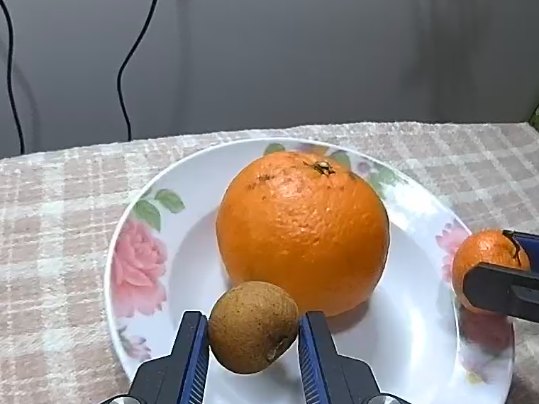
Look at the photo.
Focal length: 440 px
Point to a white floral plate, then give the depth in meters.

149,252, 0.176 metres

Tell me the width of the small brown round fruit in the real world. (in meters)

0.028 metres

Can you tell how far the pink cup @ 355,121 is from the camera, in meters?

pink cup not visible

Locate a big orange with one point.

302,231

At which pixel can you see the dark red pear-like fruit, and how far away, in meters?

not in view

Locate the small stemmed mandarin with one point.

488,254

